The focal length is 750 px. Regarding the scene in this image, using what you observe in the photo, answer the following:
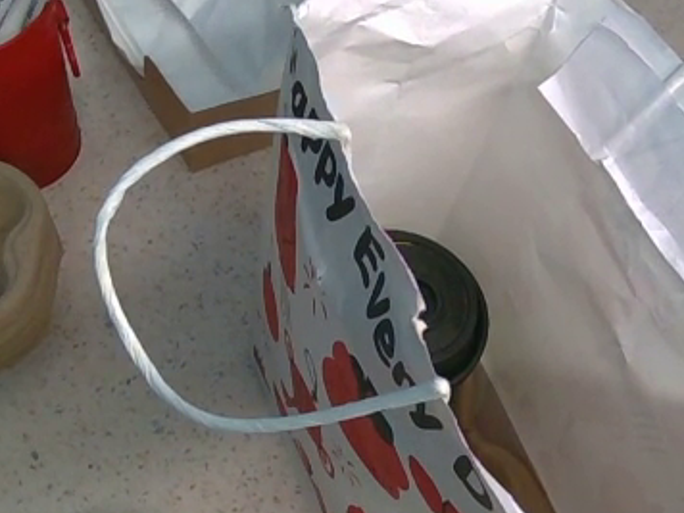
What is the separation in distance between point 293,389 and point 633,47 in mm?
195

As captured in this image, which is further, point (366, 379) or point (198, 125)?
point (198, 125)

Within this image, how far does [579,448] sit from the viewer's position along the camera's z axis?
35.1 cm

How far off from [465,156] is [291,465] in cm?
19.9

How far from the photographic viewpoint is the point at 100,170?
0.518m

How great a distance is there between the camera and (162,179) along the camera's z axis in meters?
0.520

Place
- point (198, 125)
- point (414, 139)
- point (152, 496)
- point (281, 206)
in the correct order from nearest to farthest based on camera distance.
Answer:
point (281, 206), point (414, 139), point (152, 496), point (198, 125)

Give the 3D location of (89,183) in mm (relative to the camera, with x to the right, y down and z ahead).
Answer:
(-164, -47, 511)

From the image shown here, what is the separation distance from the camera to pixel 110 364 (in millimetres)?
444

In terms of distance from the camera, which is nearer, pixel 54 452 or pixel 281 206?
pixel 281 206

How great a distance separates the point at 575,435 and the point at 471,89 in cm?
17.0

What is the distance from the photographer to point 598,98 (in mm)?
282

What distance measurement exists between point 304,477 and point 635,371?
20.3cm

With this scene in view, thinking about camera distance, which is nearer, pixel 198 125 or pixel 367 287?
pixel 367 287

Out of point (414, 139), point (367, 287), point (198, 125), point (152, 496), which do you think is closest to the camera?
point (367, 287)

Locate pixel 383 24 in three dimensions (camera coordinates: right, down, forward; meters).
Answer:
(0.015, -0.083, 0.274)

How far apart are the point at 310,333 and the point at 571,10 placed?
0.517 ft

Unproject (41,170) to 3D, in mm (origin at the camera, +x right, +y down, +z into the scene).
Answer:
(-187, -53, 491)

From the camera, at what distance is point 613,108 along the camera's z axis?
0.908ft

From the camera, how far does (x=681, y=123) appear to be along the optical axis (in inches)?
10.12

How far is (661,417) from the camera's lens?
29.0 cm

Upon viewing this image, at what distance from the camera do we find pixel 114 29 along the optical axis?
1.751ft

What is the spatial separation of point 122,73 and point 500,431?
372 mm
